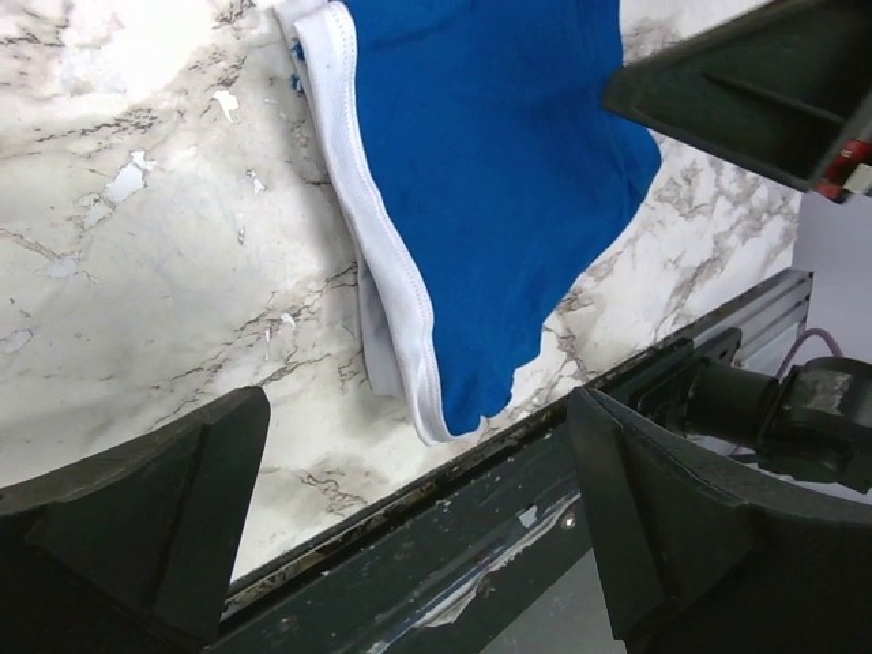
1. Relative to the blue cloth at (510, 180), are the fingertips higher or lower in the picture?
lower
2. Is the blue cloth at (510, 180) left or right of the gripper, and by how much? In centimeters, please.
right: 4.0
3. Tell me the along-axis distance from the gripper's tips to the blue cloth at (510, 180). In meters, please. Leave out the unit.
0.141
